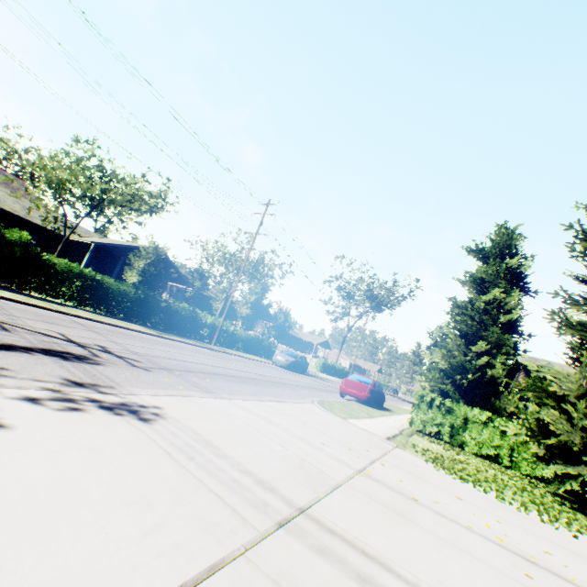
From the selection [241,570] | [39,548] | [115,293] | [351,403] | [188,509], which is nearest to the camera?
[39,548]

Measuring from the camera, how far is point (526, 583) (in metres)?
3.23

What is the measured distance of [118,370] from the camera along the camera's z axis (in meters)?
6.07

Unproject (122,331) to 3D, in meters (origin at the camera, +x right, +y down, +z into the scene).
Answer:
(-7.31, 1.63, 12.55)

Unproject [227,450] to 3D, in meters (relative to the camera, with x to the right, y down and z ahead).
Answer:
(-0.87, 2.06, 3.84)

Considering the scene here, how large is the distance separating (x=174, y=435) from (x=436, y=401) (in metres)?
12.4

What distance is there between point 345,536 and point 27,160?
76.3 feet

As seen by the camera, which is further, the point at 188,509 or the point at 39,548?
the point at 188,509

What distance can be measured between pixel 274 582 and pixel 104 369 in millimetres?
5186

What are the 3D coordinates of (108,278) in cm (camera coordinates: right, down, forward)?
(-1020, -84, 1620)

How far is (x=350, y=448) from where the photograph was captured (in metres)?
6.32

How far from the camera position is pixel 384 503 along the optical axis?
404 cm

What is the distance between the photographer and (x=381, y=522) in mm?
3471

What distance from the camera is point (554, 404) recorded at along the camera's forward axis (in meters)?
9.32

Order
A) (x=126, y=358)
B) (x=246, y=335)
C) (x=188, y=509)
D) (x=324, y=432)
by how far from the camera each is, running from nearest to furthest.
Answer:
(x=188, y=509) < (x=324, y=432) < (x=126, y=358) < (x=246, y=335)

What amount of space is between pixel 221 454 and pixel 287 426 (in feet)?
8.68

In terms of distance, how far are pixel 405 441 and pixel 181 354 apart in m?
8.68

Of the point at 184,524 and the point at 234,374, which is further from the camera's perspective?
the point at 234,374

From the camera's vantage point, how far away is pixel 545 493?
29.9 feet

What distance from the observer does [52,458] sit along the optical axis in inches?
95.7

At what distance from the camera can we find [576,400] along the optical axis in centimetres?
835

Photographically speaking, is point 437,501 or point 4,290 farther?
point 4,290

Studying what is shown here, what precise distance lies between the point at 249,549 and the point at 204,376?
6830 millimetres
